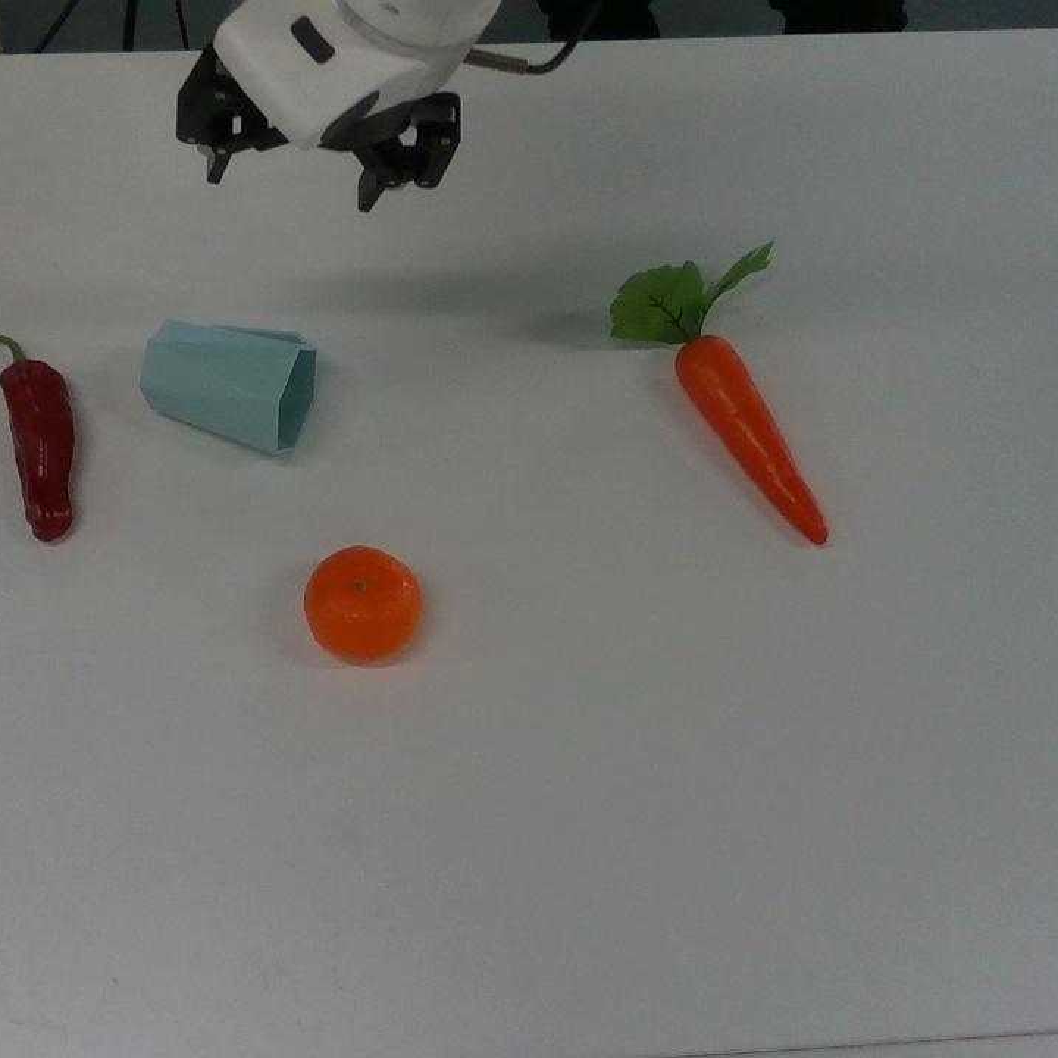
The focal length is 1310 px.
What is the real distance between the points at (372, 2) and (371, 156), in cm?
16.3
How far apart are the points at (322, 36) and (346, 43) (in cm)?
1.1
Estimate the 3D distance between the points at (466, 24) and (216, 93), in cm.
15.7
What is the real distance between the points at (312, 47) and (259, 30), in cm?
2.4
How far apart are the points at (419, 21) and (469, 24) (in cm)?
2.6
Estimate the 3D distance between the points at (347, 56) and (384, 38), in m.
0.018
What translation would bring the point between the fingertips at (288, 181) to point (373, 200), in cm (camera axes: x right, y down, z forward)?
5.1, 1.1, 0.0
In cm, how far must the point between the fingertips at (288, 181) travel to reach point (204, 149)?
6.1
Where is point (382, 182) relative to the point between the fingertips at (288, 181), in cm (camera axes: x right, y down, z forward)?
5.7, 0.7, -2.3
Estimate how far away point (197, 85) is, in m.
0.695
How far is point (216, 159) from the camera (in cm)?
74.4
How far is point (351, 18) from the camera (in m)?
0.578
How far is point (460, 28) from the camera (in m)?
0.580
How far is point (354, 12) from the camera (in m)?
0.574
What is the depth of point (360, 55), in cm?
58.3
